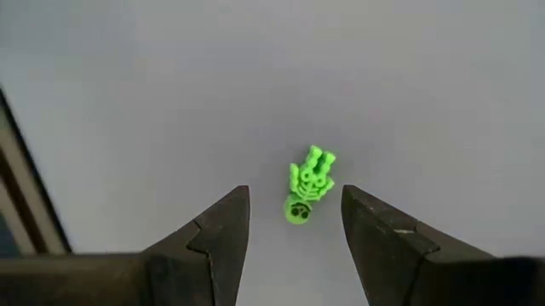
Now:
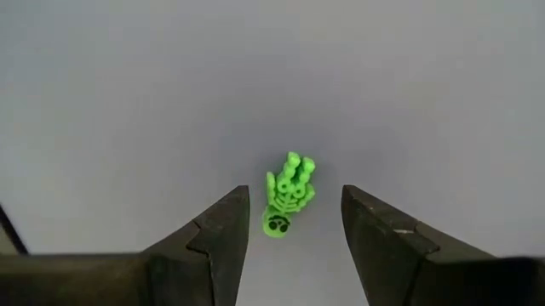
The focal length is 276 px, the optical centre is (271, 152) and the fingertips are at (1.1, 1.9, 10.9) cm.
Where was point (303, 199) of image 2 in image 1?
[323, 188]
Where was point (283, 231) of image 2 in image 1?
[305, 218]
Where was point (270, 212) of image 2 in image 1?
[293, 199]
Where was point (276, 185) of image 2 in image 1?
[299, 174]
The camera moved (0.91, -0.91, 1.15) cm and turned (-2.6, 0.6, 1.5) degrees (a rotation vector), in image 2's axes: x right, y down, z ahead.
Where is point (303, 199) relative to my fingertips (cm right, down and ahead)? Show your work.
Same point in image 1: (323, 188)
Lens distortion: small
Without the rotation = (323, 188) rotated by (2.6, -0.6, -1.5) degrees = (321, 174)
Shift in y = 174 − 199 = -25 px
Pixels from centre = 174 − 152 = 22 px
Depth = (focal length × move down − pixels from centre × move ahead) / shift = (276 × (-0.91) − 22 × 1.15) / (-25) = (-251.16 − 25.3) / (-25) = -276.46 / (-25) = 11.1 cm
Right of the camera = (x − centre x) × depth / focal length = (303 − 271) × 11.1 / 276 = 1.3 cm
Down from the camera = (y − centre y) × depth / focal length = (199 − 152) × 11.1 / 276 = 1.9 cm
Offset = (right, down, depth) − fingertips = (1.3, 1.9, 11.1) − (1.1, 1.9, 10.9) = (0.2, 0.0, 0.2) cm
Between the fingers? yes
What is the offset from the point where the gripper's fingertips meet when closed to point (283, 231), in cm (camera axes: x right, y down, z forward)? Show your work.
Same point in image 1: (305, 218)
Lens distortion: small
Without the rotation = (305, 218) rotated by (2.6, -0.6, -1.5) degrees = (303, 204)
Shift in y = 204 − 231 = -27 px
Pixels from centre = 204 − 152 = 52 px
Depth = (focal length × move down − pixels from centre × move ahead) / shift = (276 × (-0.91) − 52 × 1.15) / (-27) = (-251.16 − 59.8) / (-27) = -310.96 / (-27) = 11.5 cm
Right of the camera = (x − centre x) × depth / focal length = (283 − 271) × 11.5 / 276 = 0.5 cm
Down from the camera = (y − centre y) × depth / focal length = (231 − 152) × 11.5 / 276 = 3.3 cm
Offset = (right, down, depth) − fingertips = (0.5, 3.3, 11.5) − (1.1, 1.9, 10.9) = (-0.6, 1.4, 0.6) cm
Between the fingers? maybe
